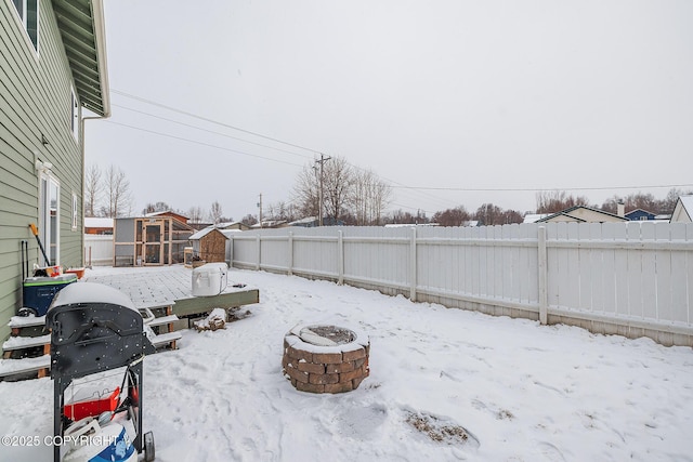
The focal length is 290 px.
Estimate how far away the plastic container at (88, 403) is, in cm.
166.0
